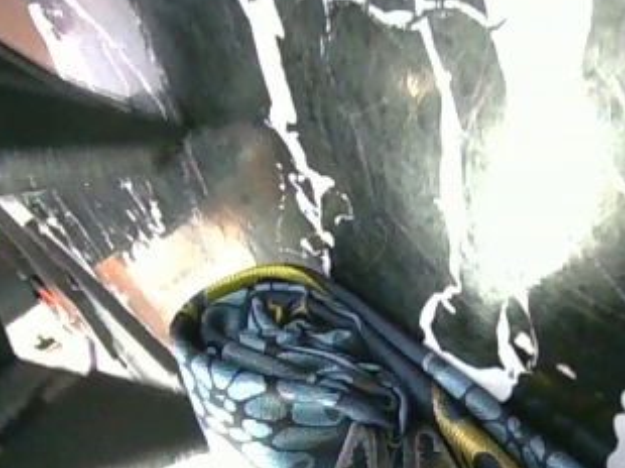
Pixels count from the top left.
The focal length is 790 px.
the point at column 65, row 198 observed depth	33.8 centimetres
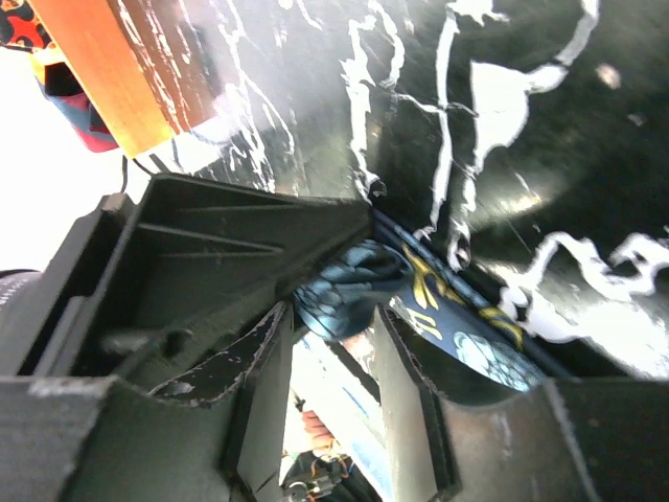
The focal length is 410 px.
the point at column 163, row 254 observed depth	14.2 centimetres
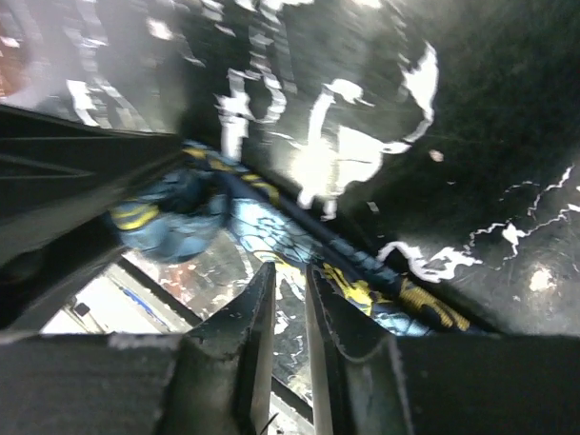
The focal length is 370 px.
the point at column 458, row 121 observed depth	8.5 centimetres
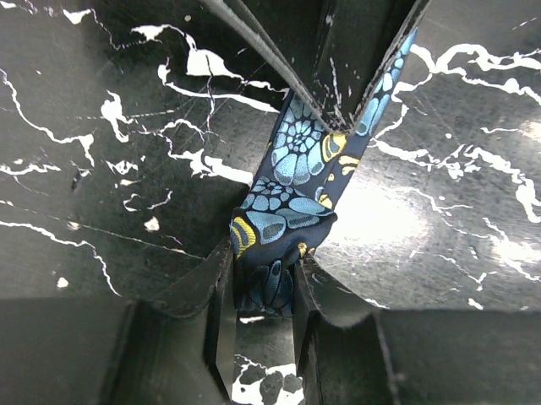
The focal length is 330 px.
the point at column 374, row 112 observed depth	14.8 centimetres
